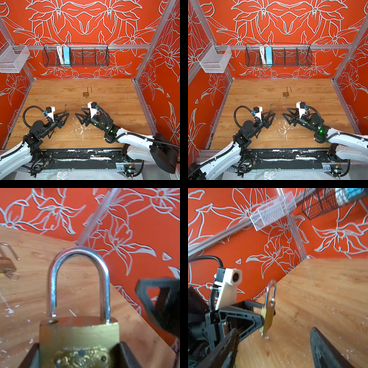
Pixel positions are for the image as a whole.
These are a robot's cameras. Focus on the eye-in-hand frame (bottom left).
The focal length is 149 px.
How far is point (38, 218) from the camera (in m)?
0.69
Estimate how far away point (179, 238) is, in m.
0.66
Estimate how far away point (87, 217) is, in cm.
89.8
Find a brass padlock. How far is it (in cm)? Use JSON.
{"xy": [78, 358], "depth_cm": 8.1}
